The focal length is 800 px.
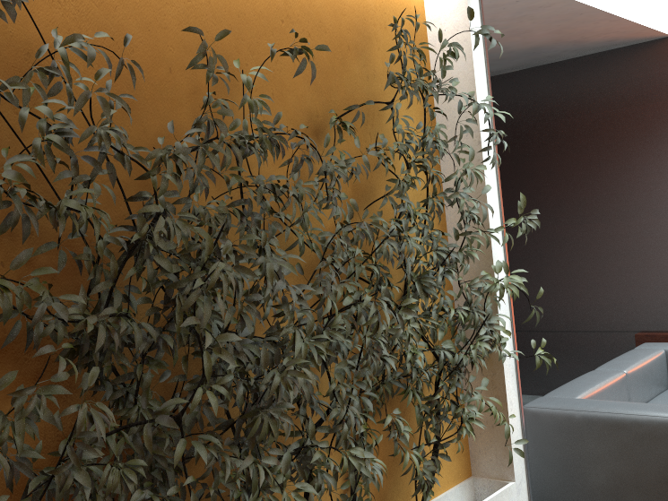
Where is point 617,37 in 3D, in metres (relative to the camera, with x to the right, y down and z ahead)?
(2.21, -1.66, 6.12)

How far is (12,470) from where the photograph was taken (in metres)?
2.01

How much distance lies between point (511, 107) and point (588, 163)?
2.98 feet

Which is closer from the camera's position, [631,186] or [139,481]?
[139,481]

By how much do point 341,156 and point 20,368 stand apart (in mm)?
1482

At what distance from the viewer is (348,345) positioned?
295 cm

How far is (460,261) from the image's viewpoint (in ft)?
11.7

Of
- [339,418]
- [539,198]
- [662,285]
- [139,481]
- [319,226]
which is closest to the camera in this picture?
[139,481]

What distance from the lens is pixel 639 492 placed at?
3989 mm

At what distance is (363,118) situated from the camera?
3385 mm

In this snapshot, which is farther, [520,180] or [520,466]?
[520,180]

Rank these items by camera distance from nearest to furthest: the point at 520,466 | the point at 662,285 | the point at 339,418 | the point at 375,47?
the point at 339,418 → the point at 375,47 → the point at 520,466 → the point at 662,285

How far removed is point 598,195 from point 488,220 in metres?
3.28

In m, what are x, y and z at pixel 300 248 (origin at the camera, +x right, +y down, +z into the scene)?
(-0.13, -0.01, 3.05)

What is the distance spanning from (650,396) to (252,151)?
377 cm

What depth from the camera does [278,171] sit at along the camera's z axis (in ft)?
10.4

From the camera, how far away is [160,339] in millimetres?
2350

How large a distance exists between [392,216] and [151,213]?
5.30ft

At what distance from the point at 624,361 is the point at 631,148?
2154 mm

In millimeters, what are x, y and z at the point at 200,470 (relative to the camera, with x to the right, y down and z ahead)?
(-465, 766, 2794)

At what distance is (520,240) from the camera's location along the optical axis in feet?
24.0

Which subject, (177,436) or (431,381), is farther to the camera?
(431,381)

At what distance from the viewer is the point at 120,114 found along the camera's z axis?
8.63 ft
